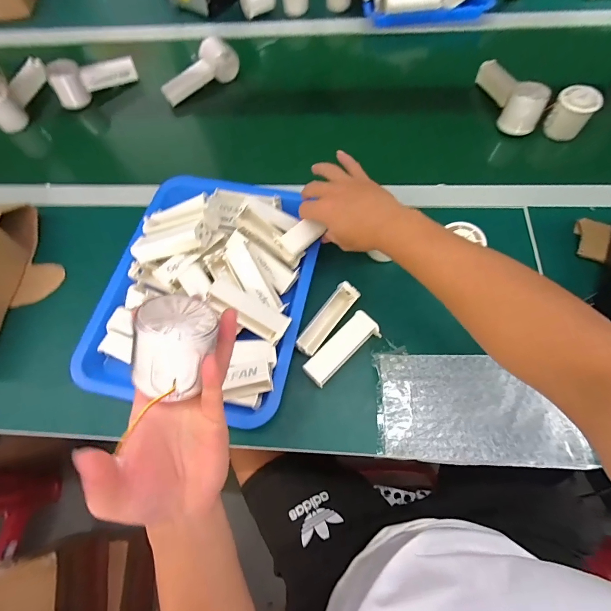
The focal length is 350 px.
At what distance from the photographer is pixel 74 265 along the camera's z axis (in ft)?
1.76

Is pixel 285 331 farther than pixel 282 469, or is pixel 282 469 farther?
pixel 282 469

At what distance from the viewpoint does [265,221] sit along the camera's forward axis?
0.47 m

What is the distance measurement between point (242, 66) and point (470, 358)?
0.83m

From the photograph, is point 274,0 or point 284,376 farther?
point 274,0

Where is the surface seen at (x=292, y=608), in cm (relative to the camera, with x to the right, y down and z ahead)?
(-1.9, 43.4, 50.2)

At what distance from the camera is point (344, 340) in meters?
0.44

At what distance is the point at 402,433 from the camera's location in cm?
40.2

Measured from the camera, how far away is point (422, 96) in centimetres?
73.2

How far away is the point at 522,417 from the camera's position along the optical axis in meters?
0.40

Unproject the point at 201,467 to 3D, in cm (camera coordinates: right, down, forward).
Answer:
(-8.1, 12.6, 27.3)

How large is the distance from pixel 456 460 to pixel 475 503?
23.2 cm

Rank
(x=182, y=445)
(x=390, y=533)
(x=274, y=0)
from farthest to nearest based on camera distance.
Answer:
1. (x=274, y=0)
2. (x=390, y=533)
3. (x=182, y=445)

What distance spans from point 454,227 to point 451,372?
7.29 inches

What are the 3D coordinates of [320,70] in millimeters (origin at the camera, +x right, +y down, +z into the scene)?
(38, -594, 885)

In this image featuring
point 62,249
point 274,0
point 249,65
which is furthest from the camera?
point 249,65

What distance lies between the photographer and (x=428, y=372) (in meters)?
0.43

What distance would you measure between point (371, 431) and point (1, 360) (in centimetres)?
51.6

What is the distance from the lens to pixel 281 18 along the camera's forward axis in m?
0.76

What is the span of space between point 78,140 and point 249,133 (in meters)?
0.40

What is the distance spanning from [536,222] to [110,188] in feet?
2.42

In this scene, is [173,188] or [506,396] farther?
[173,188]

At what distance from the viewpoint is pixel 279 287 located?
18.42 inches
